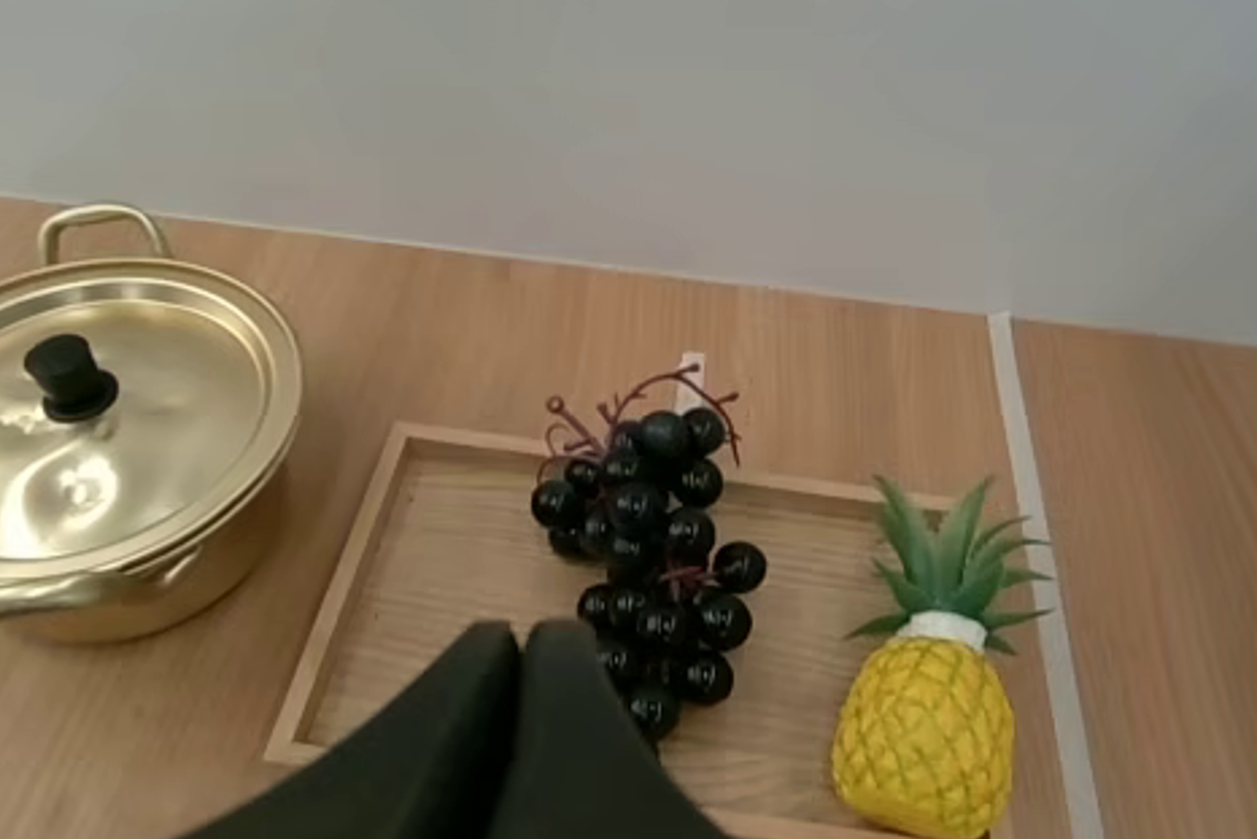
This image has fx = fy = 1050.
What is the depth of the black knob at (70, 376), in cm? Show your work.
True size ≈ 3.6 cm
Opposite edges: (52, 339), (90, 416)
Apparent size = √((90 − 52)² + (416 − 339)²) = 86 px
Depth = focal length × true size / apparent size = 1050 × 3.6 / 86 = 44.0 cm
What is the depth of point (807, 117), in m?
0.57
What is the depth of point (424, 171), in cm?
62.6
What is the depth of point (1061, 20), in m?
0.52
